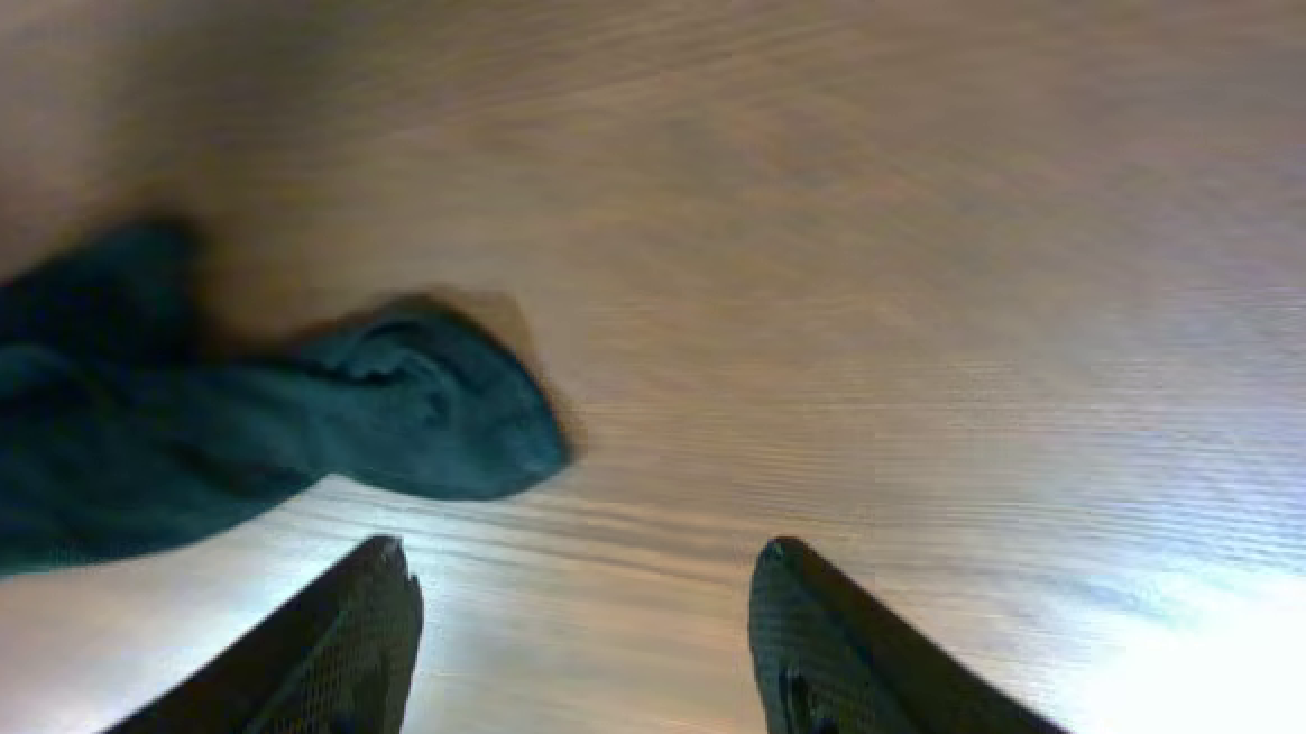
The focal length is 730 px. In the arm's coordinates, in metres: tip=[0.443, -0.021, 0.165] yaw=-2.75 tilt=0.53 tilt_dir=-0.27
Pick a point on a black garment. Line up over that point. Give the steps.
Black garment: pixel (77, 450)
Where the gripper would land: (796, 450)
Gap right in the picture ≈ -0.332 m
Gap up in the picture ≈ -0.018 m
Picture right, in the arm's axes = (cos(yaw), sin(yaw)) = (cos(-2.75), sin(-2.75)) = (-0.924, -0.382)
Picture up, in the arm's axes = (-sin(yaw), cos(yaw)) = (0.382, -0.924)
Move = gap right * picture right + gap up * picture up = -0.332 * (-0.924, -0.382) + (-0.018) * (0.382, -0.924) = (0.300, 0.143) m
Goal = tip + move = (0.443, -0.021) + (0.300, 0.143) = (0.743, 0.122) m
Length of the move = sqrt(0.300^2 + 0.143^2) = 0.332 m
Lined up before moving (within 0.02 m)? 0.332 >= 0.02, so no
